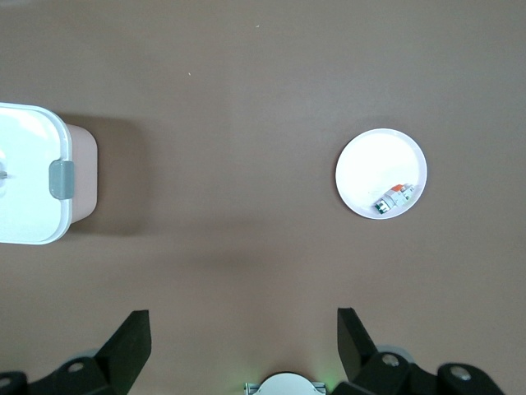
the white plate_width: 185 millimeters
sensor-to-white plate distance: 655 millimeters
